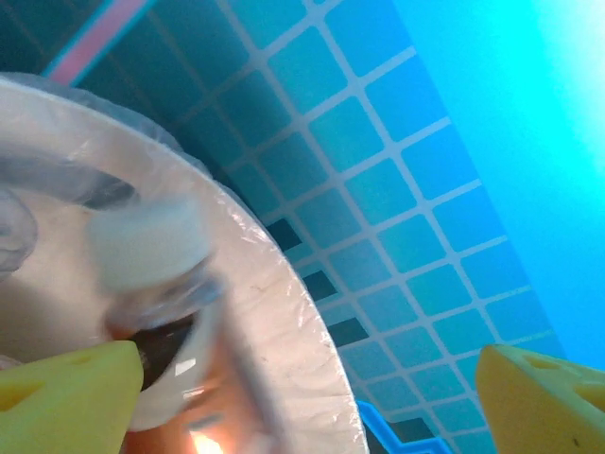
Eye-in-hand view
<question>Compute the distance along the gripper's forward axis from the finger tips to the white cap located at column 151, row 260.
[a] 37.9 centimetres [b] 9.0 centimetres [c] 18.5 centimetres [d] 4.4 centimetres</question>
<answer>b</answer>
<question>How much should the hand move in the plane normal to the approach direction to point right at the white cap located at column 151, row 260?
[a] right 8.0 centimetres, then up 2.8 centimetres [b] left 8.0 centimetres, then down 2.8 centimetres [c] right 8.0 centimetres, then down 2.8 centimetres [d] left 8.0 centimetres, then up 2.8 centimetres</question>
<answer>b</answer>
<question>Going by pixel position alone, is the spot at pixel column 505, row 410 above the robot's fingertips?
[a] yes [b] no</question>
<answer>b</answer>
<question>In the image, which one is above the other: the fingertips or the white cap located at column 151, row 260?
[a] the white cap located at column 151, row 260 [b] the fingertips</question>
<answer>a</answer>
